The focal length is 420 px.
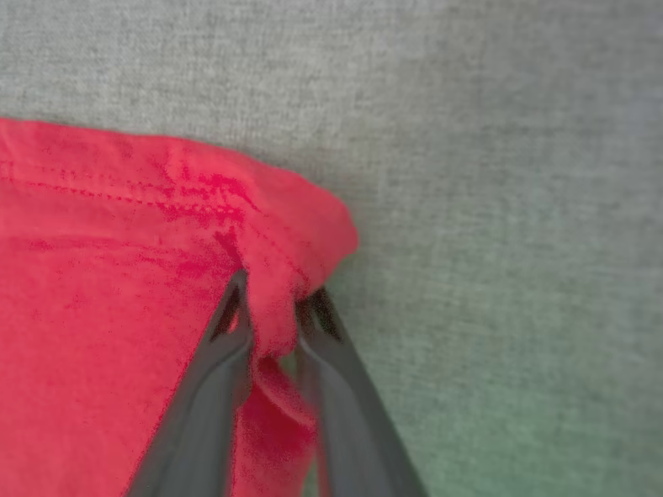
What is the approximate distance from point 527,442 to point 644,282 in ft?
0.135

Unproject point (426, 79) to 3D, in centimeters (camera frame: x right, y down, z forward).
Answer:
(2.1, -3.8, 9.7)

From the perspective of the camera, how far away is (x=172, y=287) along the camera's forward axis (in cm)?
10.1

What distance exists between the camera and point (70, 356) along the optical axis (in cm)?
10.4

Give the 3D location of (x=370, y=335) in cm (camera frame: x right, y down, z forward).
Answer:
(0.9, 2.0, 9.8)

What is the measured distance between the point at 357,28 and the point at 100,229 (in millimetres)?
81

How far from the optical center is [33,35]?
0.108m

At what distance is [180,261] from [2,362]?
6.5 cm

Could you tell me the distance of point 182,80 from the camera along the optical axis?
10.3 centimetres

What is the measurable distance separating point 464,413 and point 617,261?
45mm

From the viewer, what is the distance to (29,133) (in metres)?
0.105

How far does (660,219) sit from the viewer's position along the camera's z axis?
0.092 metres

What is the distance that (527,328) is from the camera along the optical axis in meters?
0.095

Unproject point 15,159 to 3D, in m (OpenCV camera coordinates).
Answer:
(-0.089, -0.026, 0.105)

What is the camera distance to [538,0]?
0.095 metres

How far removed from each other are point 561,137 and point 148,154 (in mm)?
95

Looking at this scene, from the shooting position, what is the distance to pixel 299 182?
9.8 centimetres

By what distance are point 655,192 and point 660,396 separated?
0.138 feet
